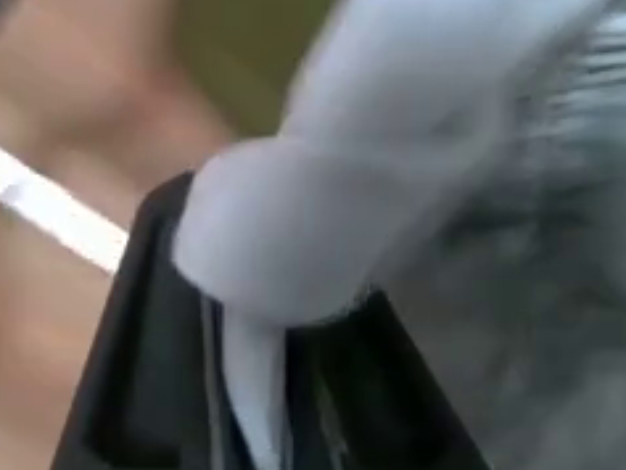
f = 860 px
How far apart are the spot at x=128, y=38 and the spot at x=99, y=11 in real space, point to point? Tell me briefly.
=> Roughly 31 millimeters.
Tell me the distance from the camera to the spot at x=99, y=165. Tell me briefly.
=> 700 millimeters, roughly.
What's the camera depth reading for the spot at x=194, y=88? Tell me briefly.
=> Roughly 710 millimeters.
